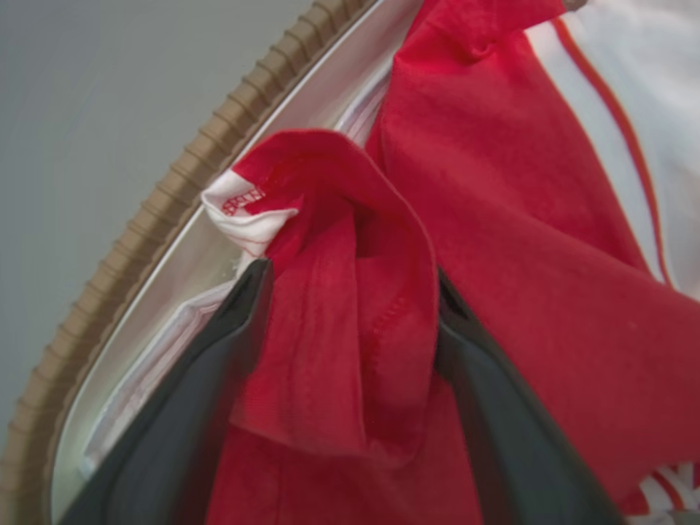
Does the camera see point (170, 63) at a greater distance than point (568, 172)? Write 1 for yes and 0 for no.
1
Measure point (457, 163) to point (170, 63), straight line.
about 10.4 in
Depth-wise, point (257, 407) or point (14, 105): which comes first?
point (257, 407)
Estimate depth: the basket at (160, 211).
about 3.7 in
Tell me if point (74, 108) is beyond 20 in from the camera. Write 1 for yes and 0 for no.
0
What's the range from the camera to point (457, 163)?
about 4.4 in
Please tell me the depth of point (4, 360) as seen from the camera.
about 9.2 in
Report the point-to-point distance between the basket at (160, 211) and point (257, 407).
about 2.3 in
